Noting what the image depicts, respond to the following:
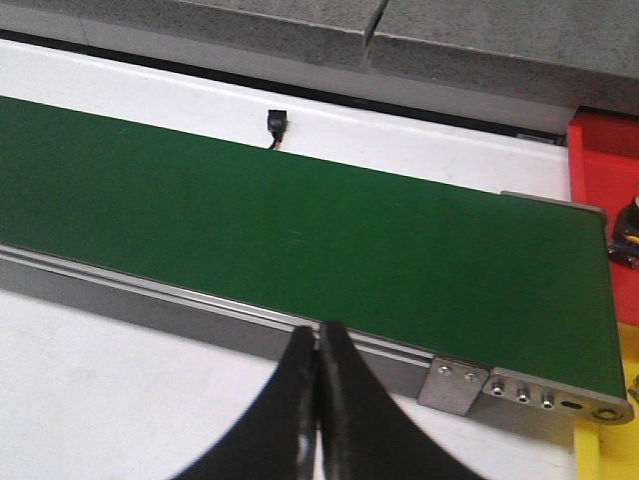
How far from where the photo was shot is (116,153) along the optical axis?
408 mm

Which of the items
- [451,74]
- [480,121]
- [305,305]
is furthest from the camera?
[480,121]

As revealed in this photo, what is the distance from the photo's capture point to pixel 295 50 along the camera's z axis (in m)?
0.53

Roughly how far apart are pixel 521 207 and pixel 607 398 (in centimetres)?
14.7

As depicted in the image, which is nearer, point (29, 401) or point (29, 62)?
point (29, 401)

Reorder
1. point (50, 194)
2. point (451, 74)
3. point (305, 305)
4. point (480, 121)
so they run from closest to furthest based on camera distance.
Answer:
point (305, 305), point (50, 194), point (451, 74), point (480, 121)

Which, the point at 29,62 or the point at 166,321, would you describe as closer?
the point at 166,321

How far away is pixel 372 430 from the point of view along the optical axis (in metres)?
0.07

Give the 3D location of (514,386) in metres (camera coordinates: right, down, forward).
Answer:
(0.116, 0.092, 0.290)

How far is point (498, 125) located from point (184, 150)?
13.43 inches

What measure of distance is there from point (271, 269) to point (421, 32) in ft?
1.01

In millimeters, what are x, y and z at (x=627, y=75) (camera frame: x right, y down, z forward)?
(283, -139, 452)

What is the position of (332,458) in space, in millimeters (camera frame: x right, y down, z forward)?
(3, 36, 78)

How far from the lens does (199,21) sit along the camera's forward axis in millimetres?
540

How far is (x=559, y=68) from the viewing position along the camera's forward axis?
46.5 cm

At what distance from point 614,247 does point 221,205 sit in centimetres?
32.8

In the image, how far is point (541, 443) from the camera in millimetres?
330

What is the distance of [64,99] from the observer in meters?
0.57

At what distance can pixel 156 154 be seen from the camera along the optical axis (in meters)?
0.41

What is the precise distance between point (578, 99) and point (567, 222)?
18.1 cm

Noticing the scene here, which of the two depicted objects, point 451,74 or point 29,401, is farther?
point 451,74

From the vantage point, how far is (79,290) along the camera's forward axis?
37.3 cm

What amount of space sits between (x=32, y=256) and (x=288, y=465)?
1.122ft
